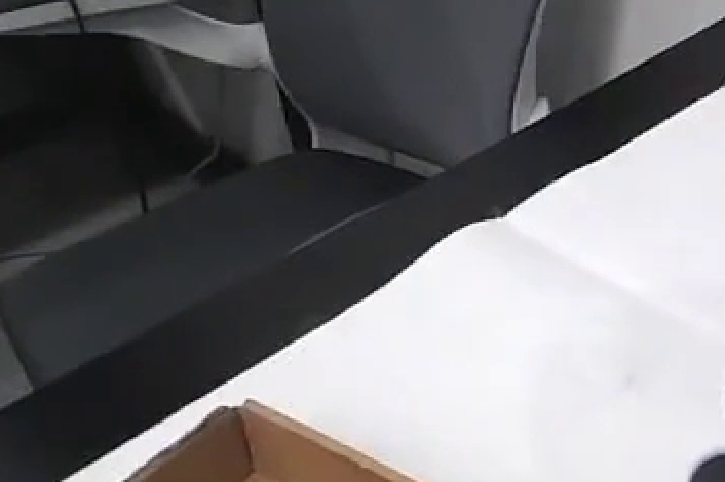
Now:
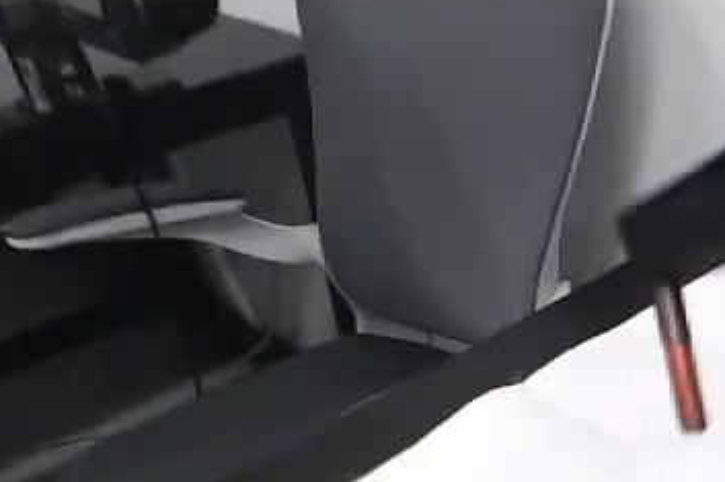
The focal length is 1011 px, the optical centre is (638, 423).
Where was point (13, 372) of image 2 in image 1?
out of view
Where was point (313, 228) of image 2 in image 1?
[259, 27]
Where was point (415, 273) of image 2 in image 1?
[377, 83]
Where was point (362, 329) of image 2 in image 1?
[318, 143]
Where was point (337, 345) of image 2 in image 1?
[293, 161]
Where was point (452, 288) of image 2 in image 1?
[419, 101]
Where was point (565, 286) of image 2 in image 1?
[544, 104]
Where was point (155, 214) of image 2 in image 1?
[78, 4]
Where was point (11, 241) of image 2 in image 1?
out of view
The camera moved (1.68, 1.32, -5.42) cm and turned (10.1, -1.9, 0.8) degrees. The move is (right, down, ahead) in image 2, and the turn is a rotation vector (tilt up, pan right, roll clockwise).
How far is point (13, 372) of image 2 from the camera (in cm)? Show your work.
Match in image 1: out of view, so can't triangulate
Depth by eye ≈ 201.9 cm
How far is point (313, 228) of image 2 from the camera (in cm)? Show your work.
Match in image 1: (259, 27)
Lens distortion: small
Corrected for the turn = (259, 27) rotated by (-10.1, 1.9, -0.8) degrees = (311, 229)
Shift in x = 311 - 313 = -2 px, too small to triangulate
Depth by eye ≈ 131.1 cm
